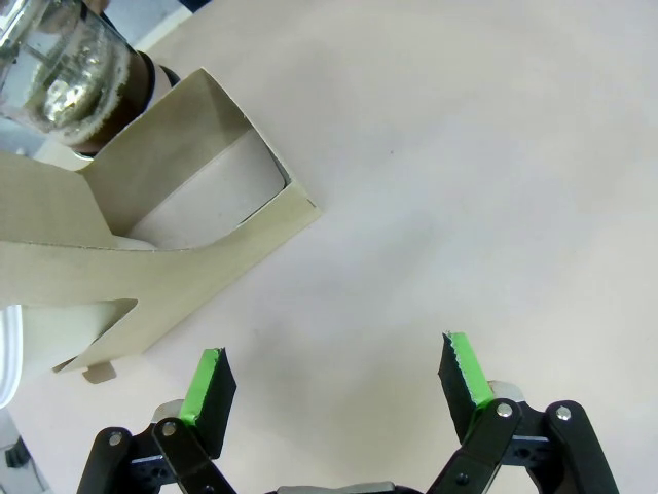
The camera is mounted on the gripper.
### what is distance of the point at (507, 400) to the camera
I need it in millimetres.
Approximately 89 mm

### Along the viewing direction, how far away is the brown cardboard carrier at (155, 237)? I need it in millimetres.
Approximately 266 mm

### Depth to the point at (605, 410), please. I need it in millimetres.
Approximately 204 mm

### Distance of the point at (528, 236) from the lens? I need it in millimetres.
Approximately 226 mm

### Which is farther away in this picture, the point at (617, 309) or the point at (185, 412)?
The point at (617, 309)

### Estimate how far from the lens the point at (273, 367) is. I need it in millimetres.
Approximately 245 mm

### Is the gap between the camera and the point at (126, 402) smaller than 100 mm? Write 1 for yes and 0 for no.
0

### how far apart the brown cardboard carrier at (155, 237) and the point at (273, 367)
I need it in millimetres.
Approximately 134 mm

